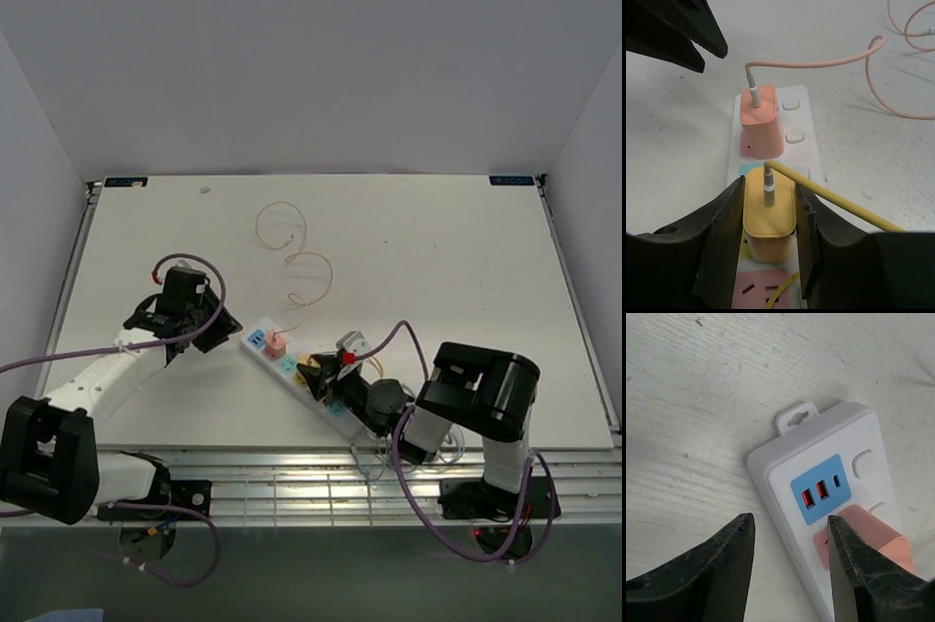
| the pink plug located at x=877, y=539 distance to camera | 19.1 cm |
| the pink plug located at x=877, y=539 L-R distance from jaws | right by 4.6 cm |
